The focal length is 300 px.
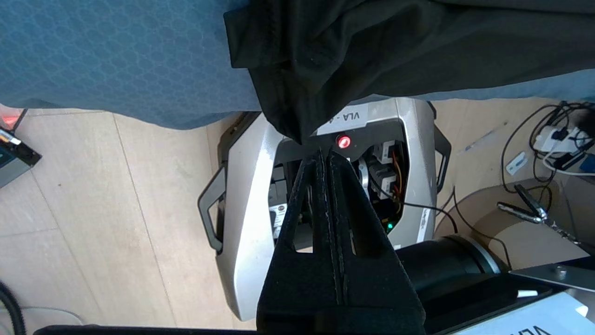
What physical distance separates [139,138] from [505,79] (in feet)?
2.392

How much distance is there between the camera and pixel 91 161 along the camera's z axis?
715mm

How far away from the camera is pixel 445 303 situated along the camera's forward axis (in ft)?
1.029

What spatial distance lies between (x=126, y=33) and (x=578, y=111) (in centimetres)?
147.6

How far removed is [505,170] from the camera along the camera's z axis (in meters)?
1.173

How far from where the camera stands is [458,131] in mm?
1005

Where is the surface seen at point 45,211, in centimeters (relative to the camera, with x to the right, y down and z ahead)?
(-62.7, 10.2, 74.6)

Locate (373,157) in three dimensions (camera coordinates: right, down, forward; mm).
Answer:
(193, -34, 765)

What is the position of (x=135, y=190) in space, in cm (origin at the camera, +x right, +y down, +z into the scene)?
(-41.9, 5.0, 78.1)

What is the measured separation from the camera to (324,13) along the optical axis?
0.133m

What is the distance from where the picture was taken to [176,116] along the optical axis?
0.732ft

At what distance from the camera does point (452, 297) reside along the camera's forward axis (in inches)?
12.60

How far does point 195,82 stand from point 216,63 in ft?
0.060

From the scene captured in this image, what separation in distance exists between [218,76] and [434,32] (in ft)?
0.383

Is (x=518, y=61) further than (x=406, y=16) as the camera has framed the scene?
Yes

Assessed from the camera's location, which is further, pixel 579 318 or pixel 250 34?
pixel 579 318

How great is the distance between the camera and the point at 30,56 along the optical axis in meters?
0.143

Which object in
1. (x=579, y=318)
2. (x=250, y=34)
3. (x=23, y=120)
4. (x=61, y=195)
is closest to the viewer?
(x=250, y=34)

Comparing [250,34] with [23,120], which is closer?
[250,34]

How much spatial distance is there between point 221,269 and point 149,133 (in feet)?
1.191

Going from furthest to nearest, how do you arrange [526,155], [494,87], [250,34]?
[526,155]
[494,87]
[250,34]

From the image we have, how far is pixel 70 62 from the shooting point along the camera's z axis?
14.7 cm

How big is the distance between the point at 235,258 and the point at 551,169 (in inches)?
50.95
